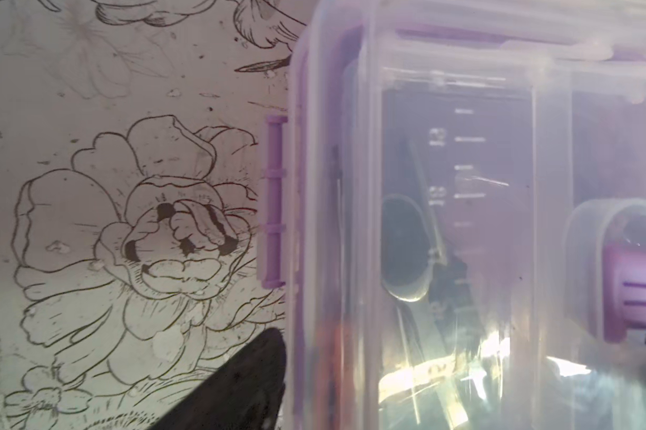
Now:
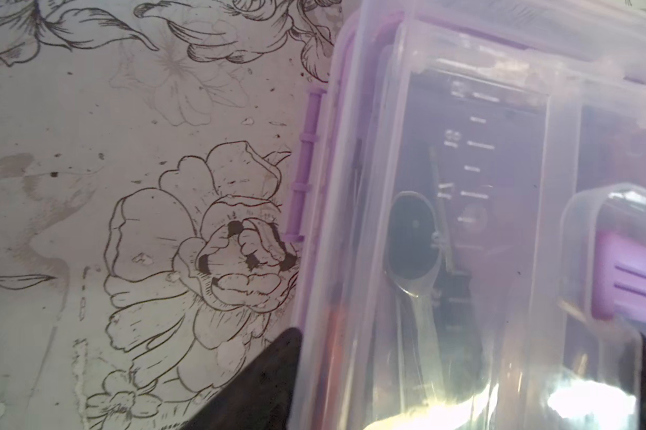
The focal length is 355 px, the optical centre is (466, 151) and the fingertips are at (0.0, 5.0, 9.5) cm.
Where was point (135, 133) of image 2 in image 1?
[38, 107]
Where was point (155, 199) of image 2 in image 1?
[69, 181]
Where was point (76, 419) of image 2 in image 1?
out of view
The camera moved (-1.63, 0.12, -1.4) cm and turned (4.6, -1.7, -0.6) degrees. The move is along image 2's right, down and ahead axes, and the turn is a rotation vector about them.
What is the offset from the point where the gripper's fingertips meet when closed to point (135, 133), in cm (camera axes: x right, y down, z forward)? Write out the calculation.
Same point in image 1: (38, 107)
Lens distortion: small
Corrected for the turn = (38, 107) rotated by (-4.6, 1.7, 0.6) degrees = (66, 132)
Shift in x = 66 - 135 = -69 px
Pixels from centre = 66 - 466 = -400 px
Depth = (focal length * move right - pixels from centre * move ahead) / shift = (355 * (-1.63) - (-400) * (-1.4)) / (-69) = (-578.65 - 560) / (-69) = -1138.65 / (-69) = 16.5 cm
Right of the camera = (x - centre x) * depth / focal length = (135 - 466) * 16.5 / 355 = -15.4 cm
Down from the camera = (y - centre y) * depth / focal length = (133 - 151) * 16.5 / 355 = -0.8 cm
Offset = (right, down, depth) - fingertips = (-15.4, -0.8, 16.5) - (0.0, 5.0, 9.5) = (-15.4, -5.8, 7.0) cm
If I closed now, would that point be between the fingertips? no
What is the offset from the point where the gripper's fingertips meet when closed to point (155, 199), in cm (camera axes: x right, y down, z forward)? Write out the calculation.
Same point in image 1: (69, 181)
Lens distortion: small
Corrected for the turn = (69, 181) rotated by (-4.6, 1.7, 0.6) degrees = (88, 205)
Shift in x = 88 - 155 = -67 px
Pixels from centre = 88 - 466 = -378 px
Depth = (focal length * move right - pixels from centre * move ahead) / shift = (355 * (-1.63) - (-378) * (-1.4)) / (-67) = (-578.65 - 529.2) / (-67) = -1107.85 / (-67) = 16.5 cm
Right of the camera = (x - centre x) * depth / focal length = (155 - 466) * 16.5 / 355 = -14.5 cm
Down from the camera = (y - centre y) * depth / focal length = (199 - 151) * 16.5 / 355 = 2.2 cm
Offset = (right, down, depth) - fingertips = (-14.5, 2.2, 16.5) - (0.0, 5.0, 9.5) = (-14.5, -2.8, 7.0) cm
If I closed now, would that point be between the fingertips? no
